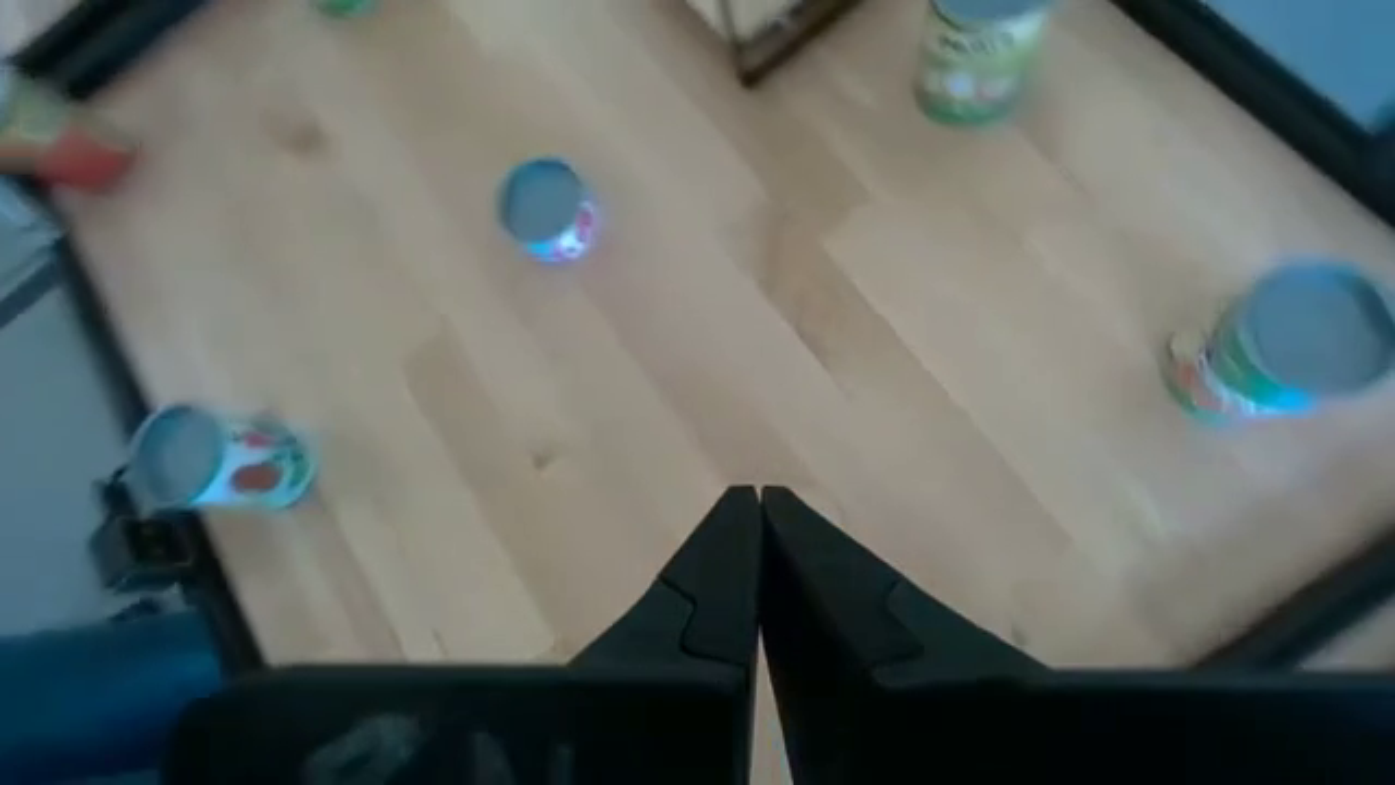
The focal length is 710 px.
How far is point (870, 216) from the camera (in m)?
0.45
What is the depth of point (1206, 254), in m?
0.40
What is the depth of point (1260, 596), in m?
0.36
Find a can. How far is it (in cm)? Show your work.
Position in the image: (981, 42)
Opposite edges: (920, 62), (1032, 62)
Size in pixels = 1032 − 920 = 112 px
True size ≈ 6.1 cm
Depth = focal length × true size ÷ size in pixels = 710 × 6.1 ÷ 112 = 38.7 cm
